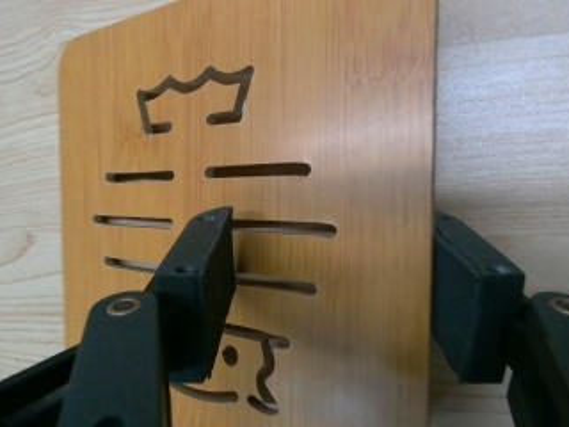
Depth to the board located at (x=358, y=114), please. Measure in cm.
8.8cm
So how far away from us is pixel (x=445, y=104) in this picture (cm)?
10.8cm
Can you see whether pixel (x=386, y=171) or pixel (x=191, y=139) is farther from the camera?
pixel (x=191, y=139)
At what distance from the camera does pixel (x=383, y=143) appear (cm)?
8.6cm
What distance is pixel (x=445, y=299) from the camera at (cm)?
7.9cm
